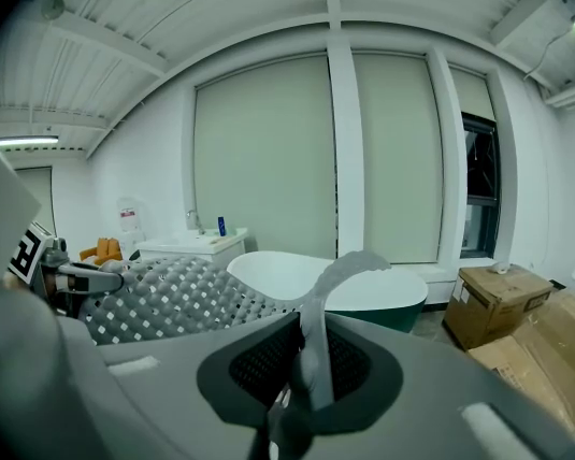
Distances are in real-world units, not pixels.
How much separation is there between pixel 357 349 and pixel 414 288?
1017 millimetres

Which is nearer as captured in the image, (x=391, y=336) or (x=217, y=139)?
(x=391, y=336)

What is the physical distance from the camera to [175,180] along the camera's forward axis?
4.471 ft

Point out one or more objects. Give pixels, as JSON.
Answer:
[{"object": "mat", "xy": [181, 296]}]

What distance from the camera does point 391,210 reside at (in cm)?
107.6

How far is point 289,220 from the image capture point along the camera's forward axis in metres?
1.34

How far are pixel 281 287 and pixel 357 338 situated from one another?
3.607 feet

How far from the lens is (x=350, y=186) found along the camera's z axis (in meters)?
1.06

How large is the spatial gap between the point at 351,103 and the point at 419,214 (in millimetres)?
987

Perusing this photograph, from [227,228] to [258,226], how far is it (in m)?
0.26

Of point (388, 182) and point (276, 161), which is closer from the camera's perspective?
point (388, 182)

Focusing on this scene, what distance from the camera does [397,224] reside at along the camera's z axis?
1.08m

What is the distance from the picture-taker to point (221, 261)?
1020 mm

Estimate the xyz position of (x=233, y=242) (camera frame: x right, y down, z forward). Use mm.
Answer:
(-387, 87, 1154)

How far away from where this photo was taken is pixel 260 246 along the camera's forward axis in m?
1.43

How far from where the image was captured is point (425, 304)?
95.9 centimetres

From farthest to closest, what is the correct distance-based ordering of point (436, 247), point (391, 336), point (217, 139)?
1. point (217, 139)
2. point (436, 247)
3. point (391, 336)

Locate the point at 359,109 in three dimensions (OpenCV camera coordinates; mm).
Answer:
(491, -886, 951)
